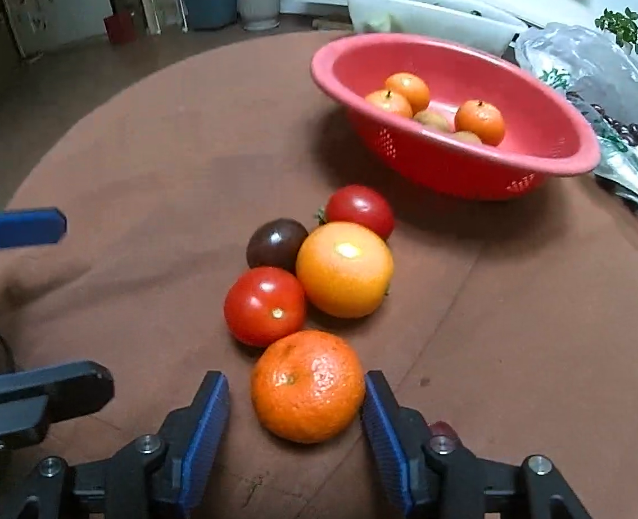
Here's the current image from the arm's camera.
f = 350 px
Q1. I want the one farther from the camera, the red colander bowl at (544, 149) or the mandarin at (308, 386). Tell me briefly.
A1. The red colander bowl.

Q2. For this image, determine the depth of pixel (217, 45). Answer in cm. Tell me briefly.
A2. About 176.4 cm.

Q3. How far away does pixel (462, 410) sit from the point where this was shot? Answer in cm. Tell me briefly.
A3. That's 12.2 cm.

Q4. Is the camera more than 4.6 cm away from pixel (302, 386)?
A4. Yes

